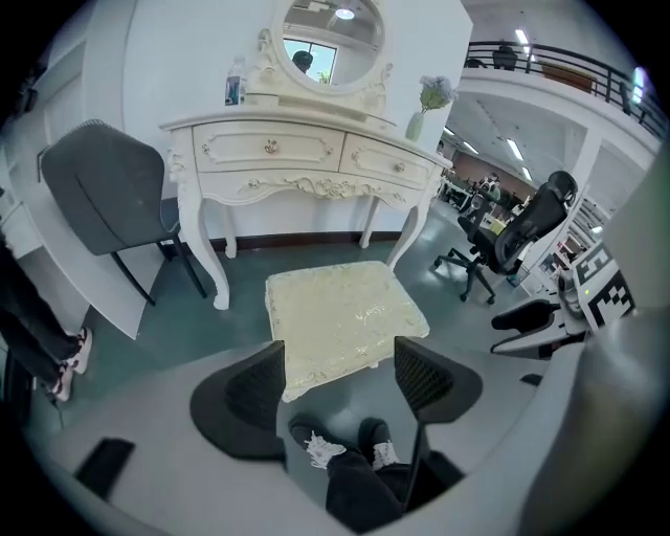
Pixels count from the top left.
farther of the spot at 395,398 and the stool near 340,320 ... the spot at 395,398
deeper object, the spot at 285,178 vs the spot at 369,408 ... the spot at 369,408
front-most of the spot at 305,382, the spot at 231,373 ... the spot at 231,373
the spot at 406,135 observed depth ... 48.3 cm
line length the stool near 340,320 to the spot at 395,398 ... 56.6 cm
